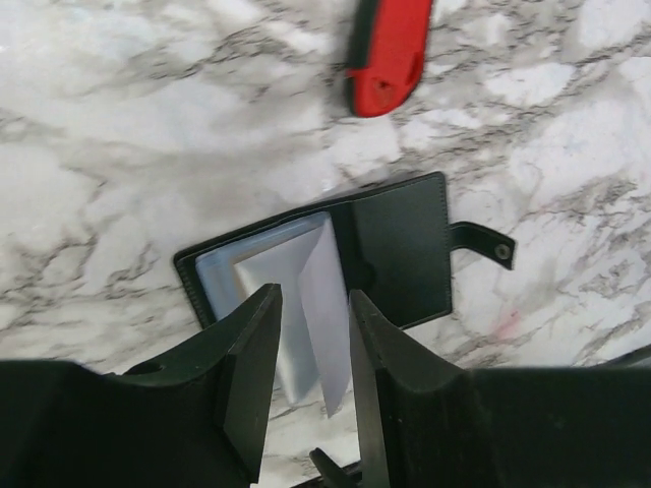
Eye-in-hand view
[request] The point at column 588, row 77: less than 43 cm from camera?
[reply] Yep
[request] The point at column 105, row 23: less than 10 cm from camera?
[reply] Nope
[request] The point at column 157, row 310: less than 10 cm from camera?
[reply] Nope
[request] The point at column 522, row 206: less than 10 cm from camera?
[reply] Nope
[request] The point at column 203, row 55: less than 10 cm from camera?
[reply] Nope
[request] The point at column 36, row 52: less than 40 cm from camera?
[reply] Yep
